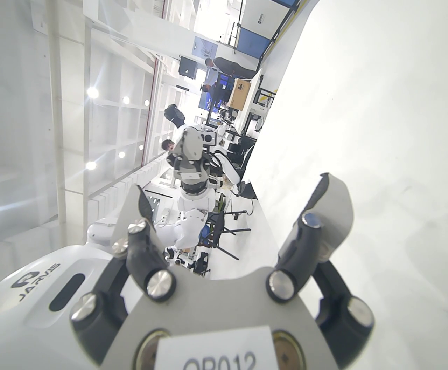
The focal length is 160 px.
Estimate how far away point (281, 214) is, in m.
0.324
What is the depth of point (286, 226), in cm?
29.3
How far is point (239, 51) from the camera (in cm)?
407.1
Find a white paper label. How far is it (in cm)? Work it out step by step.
Pixel: (213, 350)
Edges: (157, 347), (274, 347)
Size in pixels = 274 - 157 = 117 px
Physical size ~ 3.3 cm
Distance from the camera = focal length * physical size / size in pixels = 160 * 3.3 / 117 = 4.5 cm
